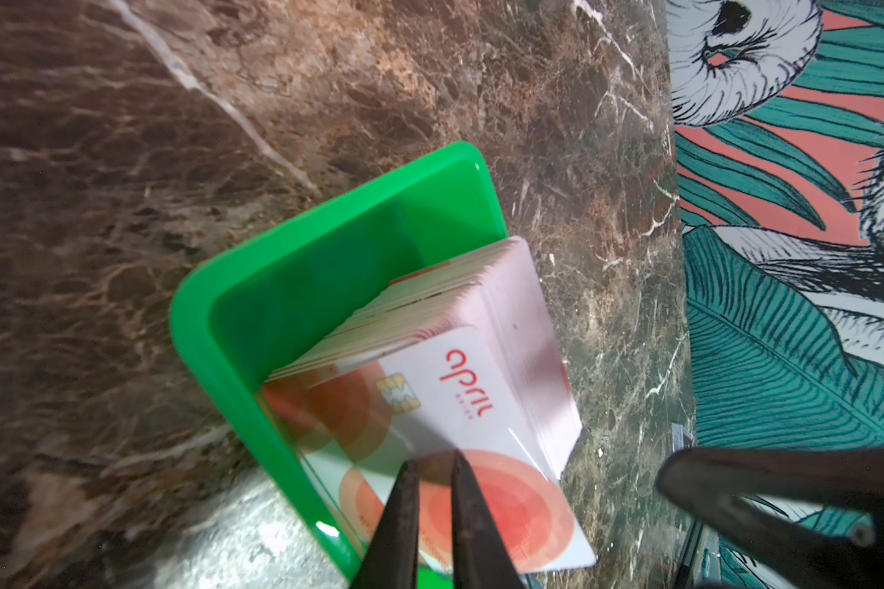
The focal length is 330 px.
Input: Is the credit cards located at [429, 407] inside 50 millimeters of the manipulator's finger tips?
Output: yes
